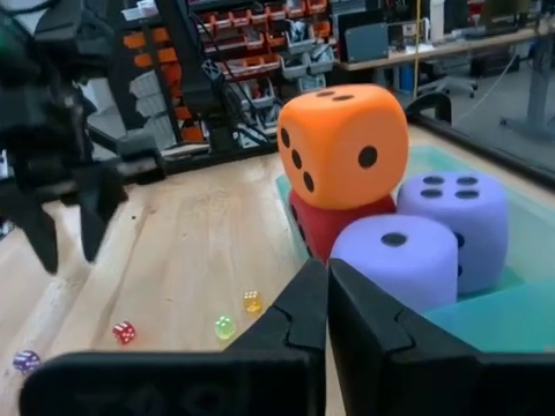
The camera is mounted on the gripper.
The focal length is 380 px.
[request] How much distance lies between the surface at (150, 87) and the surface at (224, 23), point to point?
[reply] 32.2 inches.
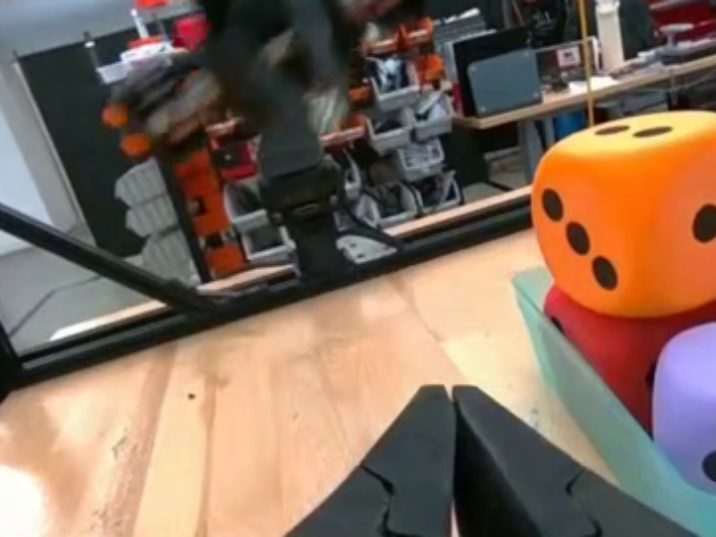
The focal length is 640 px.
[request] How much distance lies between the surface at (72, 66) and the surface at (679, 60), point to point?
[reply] 117.4 inches.
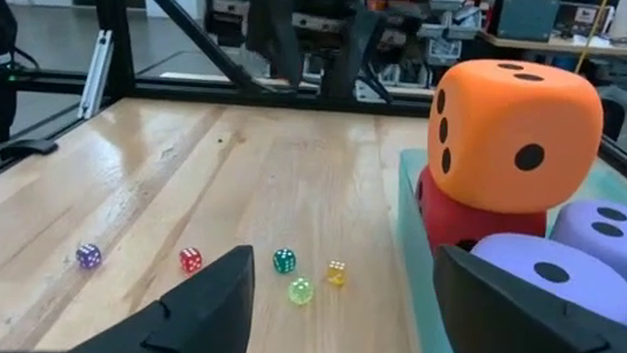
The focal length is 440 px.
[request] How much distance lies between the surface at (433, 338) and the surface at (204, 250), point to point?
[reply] 7.8 inches.
